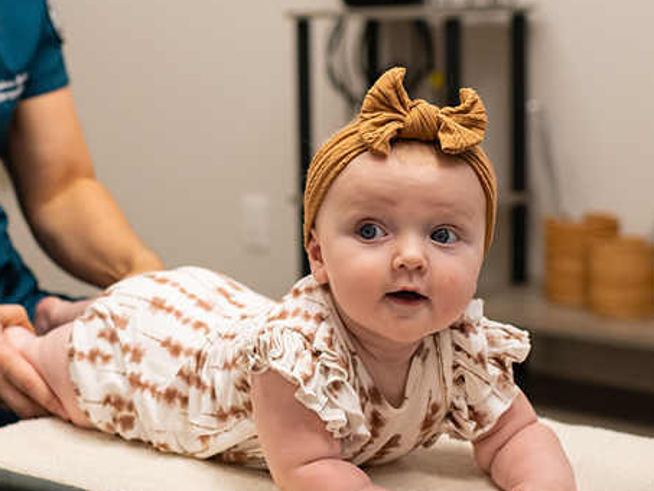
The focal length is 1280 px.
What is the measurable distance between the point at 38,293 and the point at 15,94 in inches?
9.6

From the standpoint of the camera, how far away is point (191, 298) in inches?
46.3

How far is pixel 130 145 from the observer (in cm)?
340

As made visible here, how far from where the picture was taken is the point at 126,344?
3.80ft

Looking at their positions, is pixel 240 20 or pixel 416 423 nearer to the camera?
pixel 416 423

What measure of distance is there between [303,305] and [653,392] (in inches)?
67.2

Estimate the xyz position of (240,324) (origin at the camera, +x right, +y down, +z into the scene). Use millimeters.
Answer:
(-75, 68, 1106)

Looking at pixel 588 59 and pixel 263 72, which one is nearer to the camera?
pixel 588 59

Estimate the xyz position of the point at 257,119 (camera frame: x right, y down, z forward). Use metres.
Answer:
(-0.17, -0.31, 3.11)

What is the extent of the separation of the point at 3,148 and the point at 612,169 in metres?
1.38

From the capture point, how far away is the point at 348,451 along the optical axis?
40.1 inches

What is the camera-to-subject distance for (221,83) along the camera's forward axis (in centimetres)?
317

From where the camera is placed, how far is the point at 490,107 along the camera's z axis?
8.90 ft

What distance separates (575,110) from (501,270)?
364 millimetres

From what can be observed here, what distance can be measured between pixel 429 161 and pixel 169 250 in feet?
8.13

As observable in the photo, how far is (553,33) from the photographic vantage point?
2597mm

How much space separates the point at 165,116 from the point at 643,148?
51.1 inches

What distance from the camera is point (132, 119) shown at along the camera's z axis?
338 cm

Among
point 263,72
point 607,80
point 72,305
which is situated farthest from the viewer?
point 263,72

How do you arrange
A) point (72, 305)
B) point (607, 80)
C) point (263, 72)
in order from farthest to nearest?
point (263, 72) → point (607, 80) → point (72, 305)

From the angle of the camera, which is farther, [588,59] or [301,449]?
[588,59]

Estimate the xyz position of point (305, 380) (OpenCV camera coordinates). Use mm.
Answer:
(-16, 99, 945)

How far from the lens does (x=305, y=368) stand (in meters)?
0.94
